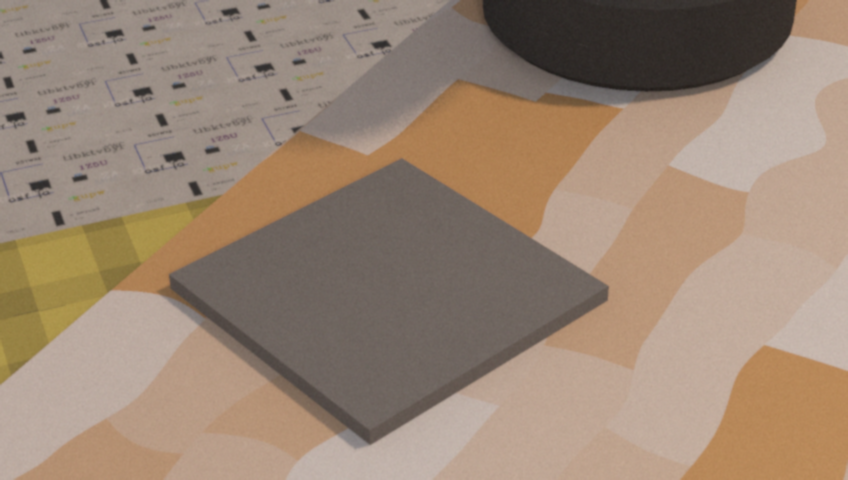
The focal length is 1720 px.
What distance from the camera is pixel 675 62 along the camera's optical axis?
0.52 m

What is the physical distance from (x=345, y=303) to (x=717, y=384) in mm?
96

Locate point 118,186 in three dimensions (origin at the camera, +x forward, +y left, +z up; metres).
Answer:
(1.963, 0.349, 0.061)

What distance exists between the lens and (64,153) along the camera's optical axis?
2.02m

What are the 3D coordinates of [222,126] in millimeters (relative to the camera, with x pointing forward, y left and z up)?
(2064, 242, 136)

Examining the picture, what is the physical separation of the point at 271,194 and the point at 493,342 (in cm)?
9.5

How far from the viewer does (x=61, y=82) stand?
2.15 metres

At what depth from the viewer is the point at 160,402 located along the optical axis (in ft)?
1.38

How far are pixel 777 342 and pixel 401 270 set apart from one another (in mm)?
99

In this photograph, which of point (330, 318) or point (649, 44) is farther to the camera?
point (649, 44)

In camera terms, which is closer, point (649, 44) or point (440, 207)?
point (440, 207)

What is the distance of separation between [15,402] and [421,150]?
0.15 m

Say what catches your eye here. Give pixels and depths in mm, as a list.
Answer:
- tile (387,296): 444 mm

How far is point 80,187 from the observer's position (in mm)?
1962

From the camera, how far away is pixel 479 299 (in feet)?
1.45

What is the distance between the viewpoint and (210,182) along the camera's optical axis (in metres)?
1.97

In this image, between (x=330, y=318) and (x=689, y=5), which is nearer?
(x=330, y=318)

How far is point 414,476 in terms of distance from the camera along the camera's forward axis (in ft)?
1.30
